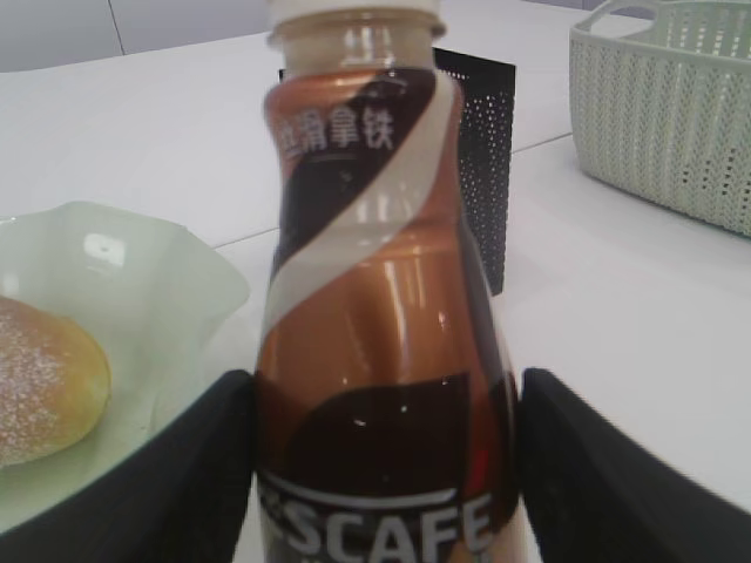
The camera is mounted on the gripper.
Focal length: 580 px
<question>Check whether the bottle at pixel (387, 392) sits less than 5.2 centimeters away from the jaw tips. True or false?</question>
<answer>True.</answer>
